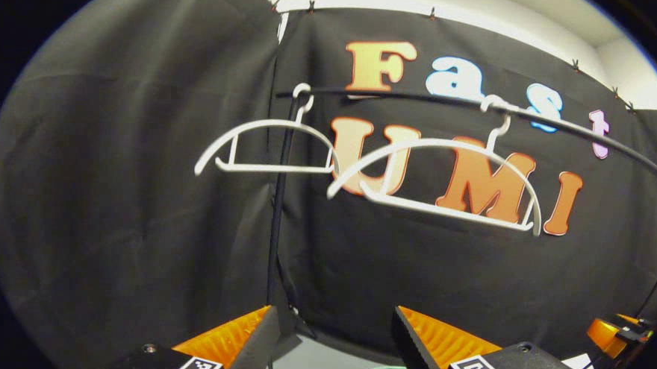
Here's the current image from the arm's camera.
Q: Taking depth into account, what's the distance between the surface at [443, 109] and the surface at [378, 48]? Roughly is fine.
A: About 35 cm.
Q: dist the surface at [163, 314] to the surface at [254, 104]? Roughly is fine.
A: ~85 cm
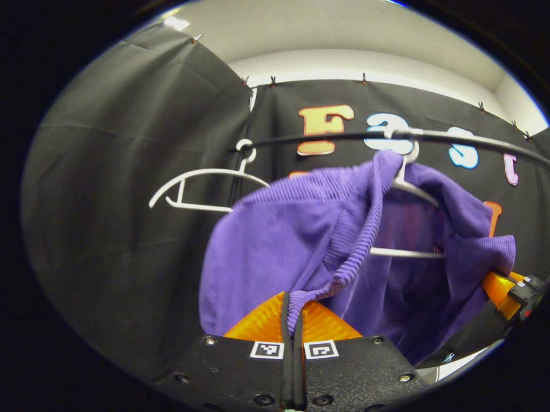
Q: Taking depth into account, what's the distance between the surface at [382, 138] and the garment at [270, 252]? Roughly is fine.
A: About 22 cm.
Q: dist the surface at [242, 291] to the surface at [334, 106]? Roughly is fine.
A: ~96 cm
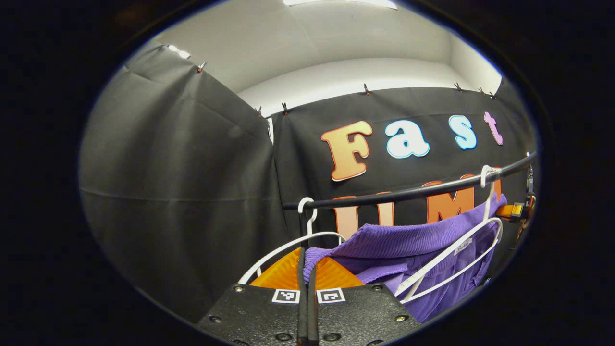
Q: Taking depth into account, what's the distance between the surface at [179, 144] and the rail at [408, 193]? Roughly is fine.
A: About 56 cm.
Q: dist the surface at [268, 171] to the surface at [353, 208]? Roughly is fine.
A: ~51 cm
